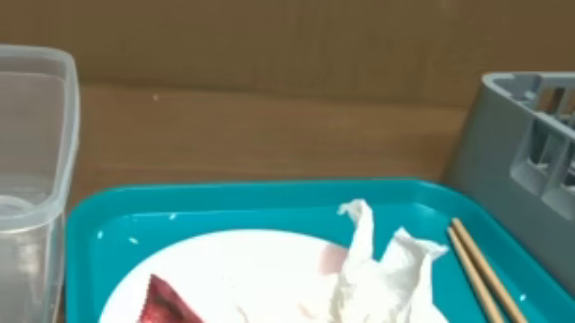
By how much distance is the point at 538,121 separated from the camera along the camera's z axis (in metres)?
0.427

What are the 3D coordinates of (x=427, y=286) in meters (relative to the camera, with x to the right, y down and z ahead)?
(0.067, 0.061, 0.298)

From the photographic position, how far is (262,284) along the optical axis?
0.355m

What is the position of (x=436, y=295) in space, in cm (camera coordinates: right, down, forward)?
(9.3, 8.5, 38.9)

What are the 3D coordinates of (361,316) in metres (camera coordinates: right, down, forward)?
(0.037, 0.079, 0.311)

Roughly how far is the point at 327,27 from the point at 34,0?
275 mm

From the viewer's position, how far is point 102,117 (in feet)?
1.724

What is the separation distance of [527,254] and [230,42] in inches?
13.04

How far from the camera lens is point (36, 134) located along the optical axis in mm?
376

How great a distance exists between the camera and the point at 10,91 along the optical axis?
36.0 centimetres

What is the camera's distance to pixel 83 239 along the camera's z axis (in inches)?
14.34

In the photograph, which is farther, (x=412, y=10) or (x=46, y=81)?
(x=412, y=10)

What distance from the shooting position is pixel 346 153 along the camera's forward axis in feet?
1.792

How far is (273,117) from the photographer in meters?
0.586

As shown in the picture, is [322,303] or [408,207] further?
[408,207]

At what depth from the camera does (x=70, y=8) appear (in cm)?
54.6

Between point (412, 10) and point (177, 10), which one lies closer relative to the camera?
point (177, 10)

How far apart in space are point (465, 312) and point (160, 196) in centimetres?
20.8

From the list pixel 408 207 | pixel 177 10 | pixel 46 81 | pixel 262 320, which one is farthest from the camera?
pixel 177 10

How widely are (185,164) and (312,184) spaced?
0.344 ft

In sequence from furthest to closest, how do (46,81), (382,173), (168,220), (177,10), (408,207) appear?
(177,10) → (382,173) → (408,207) → (168,220) → (46,81)

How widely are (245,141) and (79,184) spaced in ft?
0.505

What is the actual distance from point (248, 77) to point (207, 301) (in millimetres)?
326
